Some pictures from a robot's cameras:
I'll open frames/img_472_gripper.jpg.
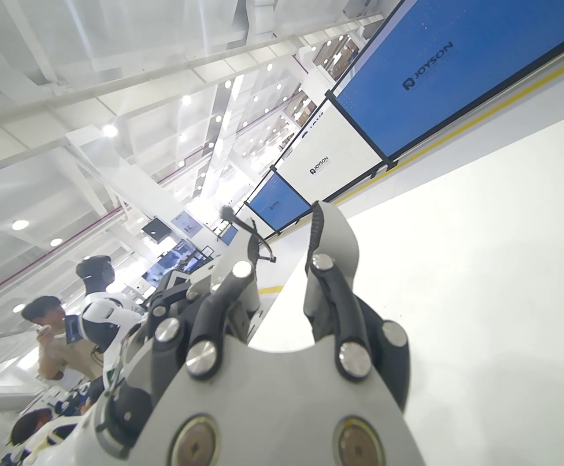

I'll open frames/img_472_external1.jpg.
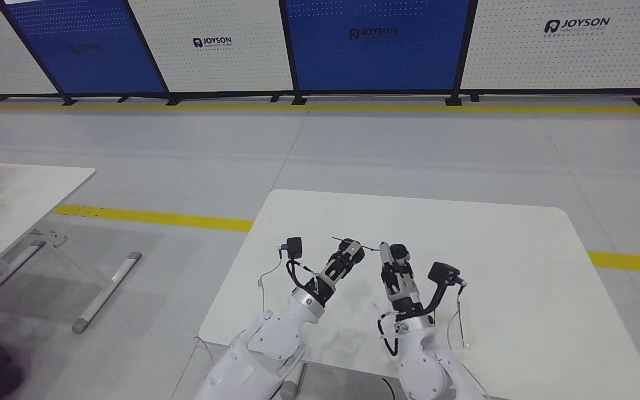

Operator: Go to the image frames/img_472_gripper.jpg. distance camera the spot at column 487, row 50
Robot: Somewhere near 1.42 m.
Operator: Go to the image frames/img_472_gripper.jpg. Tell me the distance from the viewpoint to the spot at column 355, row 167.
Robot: 2.51 m from the camera.
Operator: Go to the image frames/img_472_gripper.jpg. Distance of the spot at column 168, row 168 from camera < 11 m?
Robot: yep
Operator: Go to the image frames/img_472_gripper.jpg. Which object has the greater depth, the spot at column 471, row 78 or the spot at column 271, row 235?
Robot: The spot at column 271, row 235 is further away.
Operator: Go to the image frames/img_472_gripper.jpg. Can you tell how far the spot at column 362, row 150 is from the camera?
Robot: About 2.33 m from the camera.
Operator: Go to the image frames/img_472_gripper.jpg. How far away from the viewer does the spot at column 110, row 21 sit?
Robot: The camera is 4.36 m from the spot at column 110, row 21.
